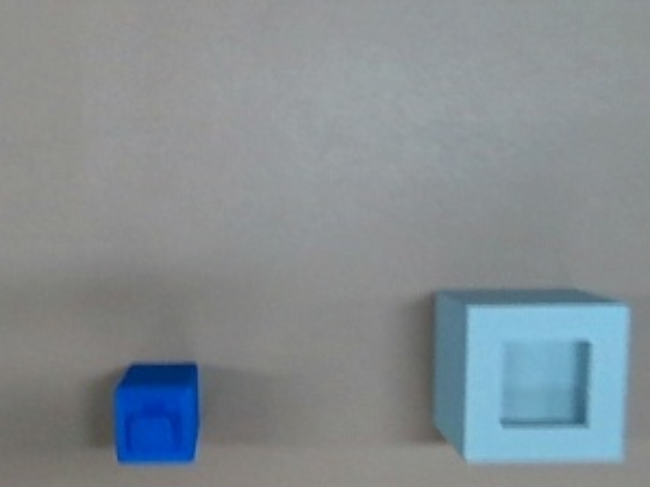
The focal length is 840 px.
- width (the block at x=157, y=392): 48mm
